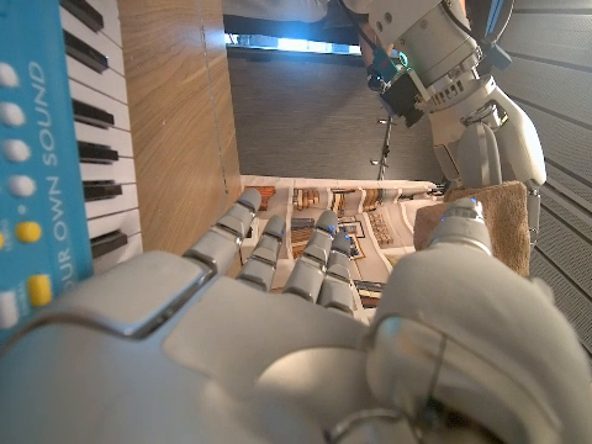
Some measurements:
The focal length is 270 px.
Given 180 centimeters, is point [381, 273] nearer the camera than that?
Yes.
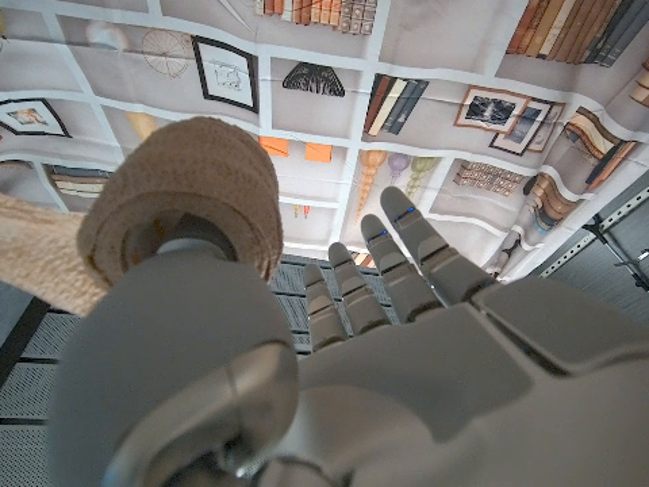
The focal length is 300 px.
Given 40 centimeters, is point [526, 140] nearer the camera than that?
No.
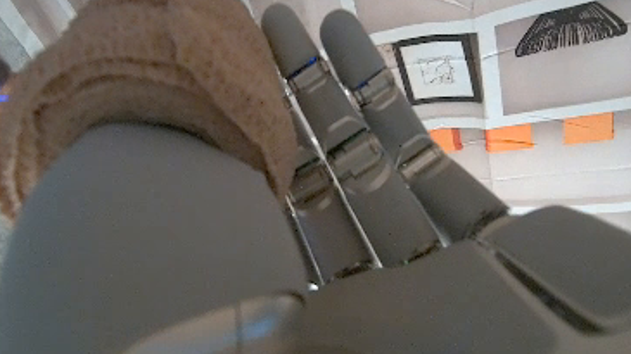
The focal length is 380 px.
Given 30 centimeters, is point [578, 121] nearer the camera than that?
No.
